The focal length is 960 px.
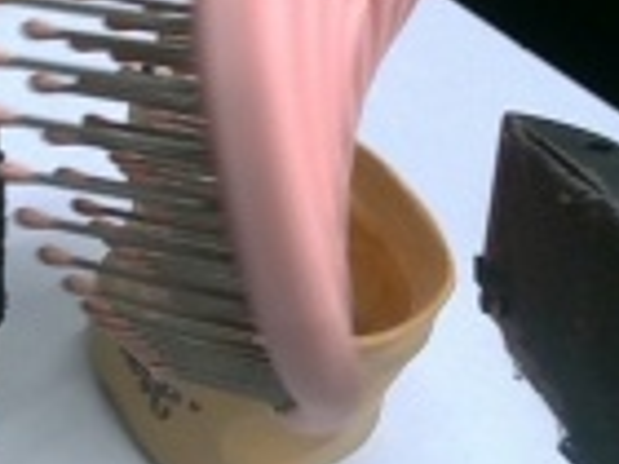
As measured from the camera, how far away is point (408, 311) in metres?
0.26

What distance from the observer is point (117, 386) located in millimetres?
259

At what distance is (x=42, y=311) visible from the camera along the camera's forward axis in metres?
0.28

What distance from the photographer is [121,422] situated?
0.27 meters

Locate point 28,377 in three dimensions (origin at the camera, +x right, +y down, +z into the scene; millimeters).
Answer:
(-78, 40, 261)

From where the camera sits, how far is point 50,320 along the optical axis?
0.917ft

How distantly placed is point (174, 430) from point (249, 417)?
0.074 ft

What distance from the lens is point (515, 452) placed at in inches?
12.97

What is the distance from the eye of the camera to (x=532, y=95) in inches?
21.79

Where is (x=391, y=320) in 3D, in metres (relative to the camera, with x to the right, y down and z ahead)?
(0.020, 0.022, 0.261)

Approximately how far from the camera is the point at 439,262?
251mm

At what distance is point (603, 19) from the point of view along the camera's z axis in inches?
50.54

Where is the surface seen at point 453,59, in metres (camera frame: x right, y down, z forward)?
(0.079, -0.097, 0.548)
